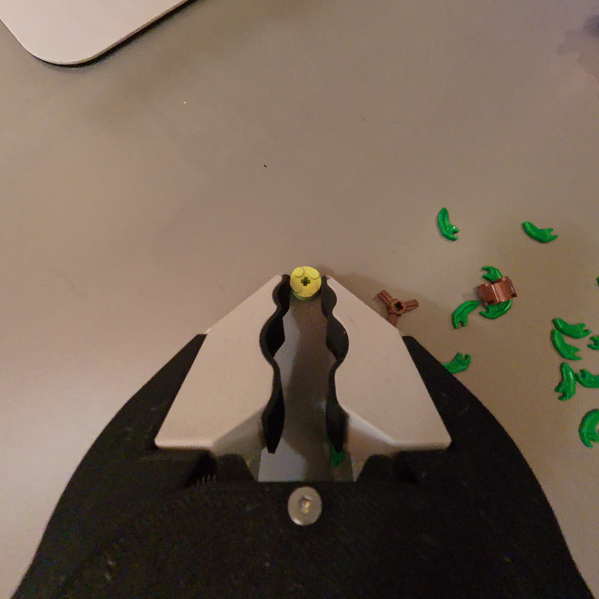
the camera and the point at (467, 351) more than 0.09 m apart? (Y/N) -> Y
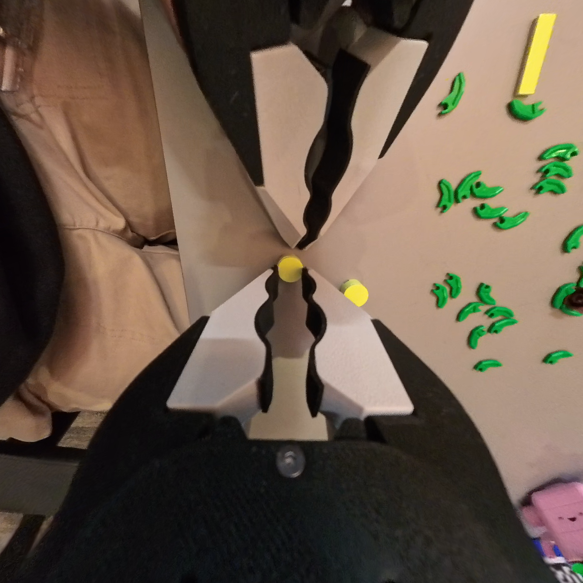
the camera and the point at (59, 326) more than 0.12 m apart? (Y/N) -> Y
